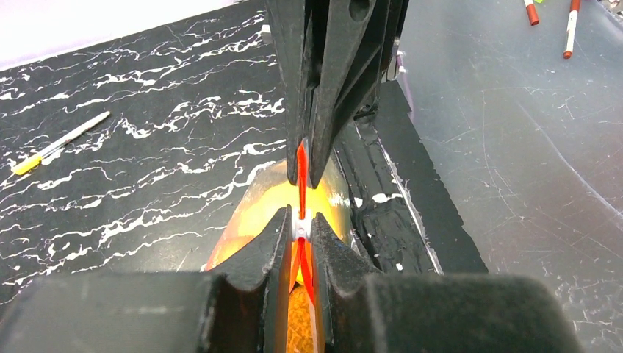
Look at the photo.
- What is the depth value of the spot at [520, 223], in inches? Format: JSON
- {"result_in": 15.1}
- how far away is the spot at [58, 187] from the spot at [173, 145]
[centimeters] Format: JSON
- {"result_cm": 18.1}
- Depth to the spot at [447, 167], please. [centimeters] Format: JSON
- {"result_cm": 42.4}
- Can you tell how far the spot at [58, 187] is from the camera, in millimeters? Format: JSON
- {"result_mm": 469}
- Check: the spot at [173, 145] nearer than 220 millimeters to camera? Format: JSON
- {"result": false}
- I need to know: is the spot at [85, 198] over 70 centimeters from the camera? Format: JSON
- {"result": false}
